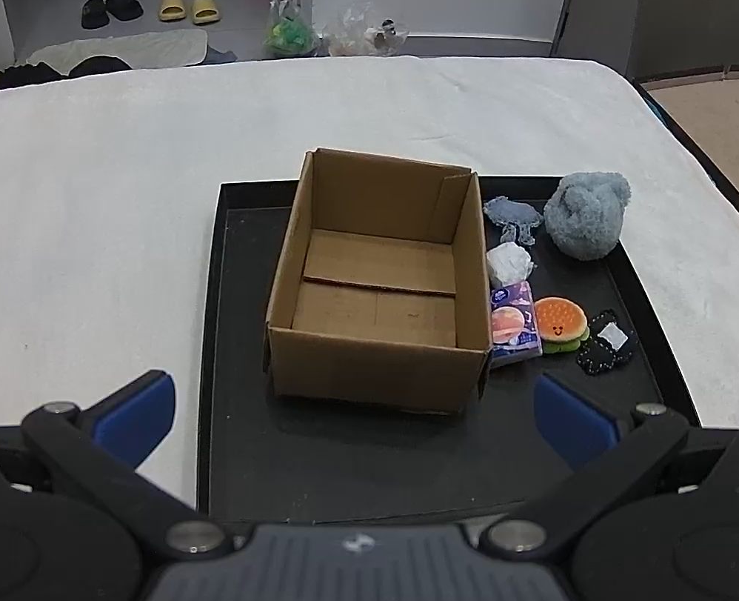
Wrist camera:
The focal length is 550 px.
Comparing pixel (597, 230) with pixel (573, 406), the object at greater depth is pixel (597, 230).
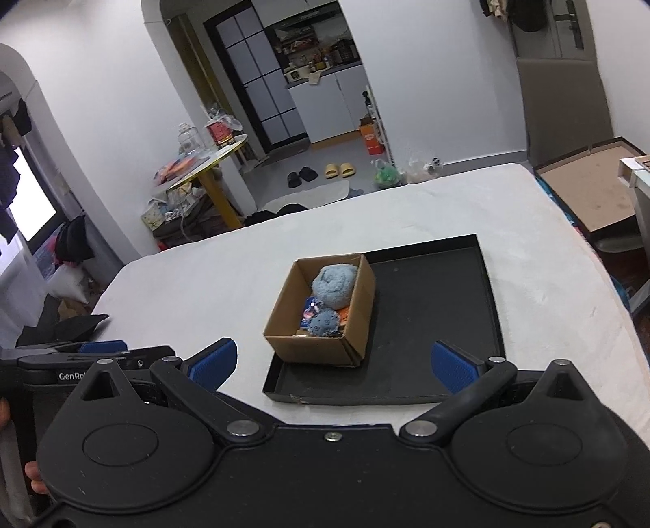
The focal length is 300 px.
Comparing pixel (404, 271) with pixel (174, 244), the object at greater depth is pixel (174, 244).
